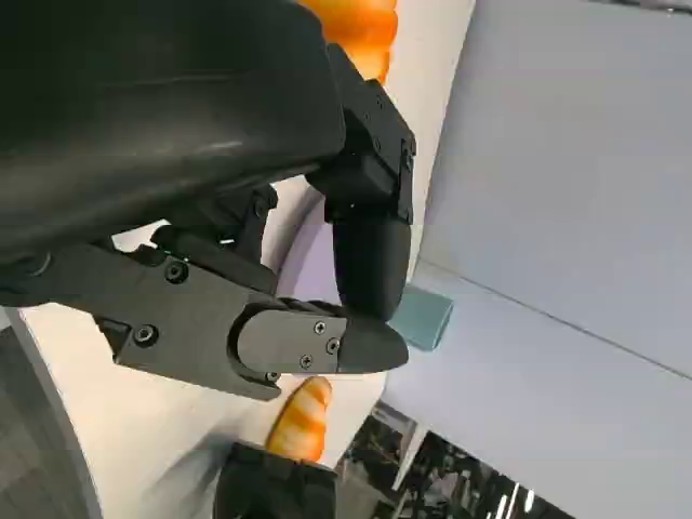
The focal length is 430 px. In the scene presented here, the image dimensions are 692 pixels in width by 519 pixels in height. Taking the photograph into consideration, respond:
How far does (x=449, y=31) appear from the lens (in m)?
0.467

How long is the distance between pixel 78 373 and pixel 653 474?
0.742 m

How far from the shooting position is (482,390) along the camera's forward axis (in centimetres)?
72.9

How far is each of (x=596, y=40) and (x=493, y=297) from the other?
35.9 cm

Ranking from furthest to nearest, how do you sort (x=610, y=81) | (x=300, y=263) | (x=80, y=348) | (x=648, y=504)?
(x=648, y=504), (x=610, y=81), (x=300, y=263), (x=80, y=348)

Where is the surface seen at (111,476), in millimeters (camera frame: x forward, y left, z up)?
(249, 142, -128)

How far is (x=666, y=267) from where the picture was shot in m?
0.499

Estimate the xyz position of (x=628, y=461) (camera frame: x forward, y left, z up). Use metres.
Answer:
(0.622, -0.409, -0.297)

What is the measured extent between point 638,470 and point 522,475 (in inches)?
7.44

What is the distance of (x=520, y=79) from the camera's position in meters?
0.505

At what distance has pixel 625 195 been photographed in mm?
493

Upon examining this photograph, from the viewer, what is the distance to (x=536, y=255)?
58.6 cm

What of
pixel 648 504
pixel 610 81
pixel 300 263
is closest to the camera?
pixel 300 263

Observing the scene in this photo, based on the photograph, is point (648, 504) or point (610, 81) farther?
point (648, 504)

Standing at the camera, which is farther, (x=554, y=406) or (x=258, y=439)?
(x=554, y=406)

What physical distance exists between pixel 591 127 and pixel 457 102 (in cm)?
16.5

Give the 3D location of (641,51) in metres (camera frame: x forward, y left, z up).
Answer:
(0.428, -0.295, 0.215)

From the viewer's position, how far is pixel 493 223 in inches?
23.68

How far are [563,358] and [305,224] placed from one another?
1.613 ft

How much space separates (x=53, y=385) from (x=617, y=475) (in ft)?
2.464

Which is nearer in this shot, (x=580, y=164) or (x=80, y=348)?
(x=80, y=348)

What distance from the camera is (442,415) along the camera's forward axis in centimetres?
81.0

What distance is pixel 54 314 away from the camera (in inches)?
6.95
